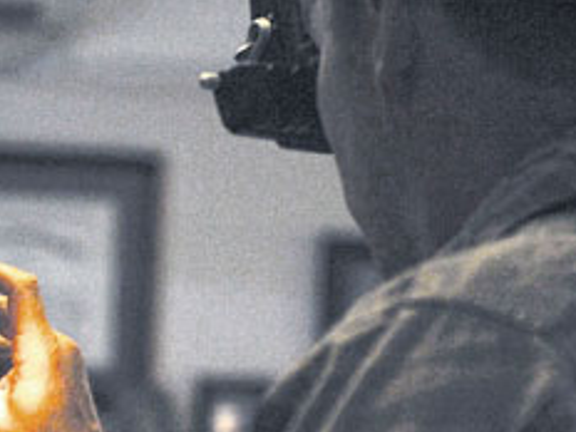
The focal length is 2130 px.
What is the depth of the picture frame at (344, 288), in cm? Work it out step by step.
Opposite edges: (328, 232), (324, 333)
Actual span ≈ 23.8 cm
Span in pixels = √((328 − 324)² + (333 − 232)²) = 101 px
Depth = focal length × actual span ÷ span in pixels = 2130 × 23.8 ÷ 101 = 501.9 cm
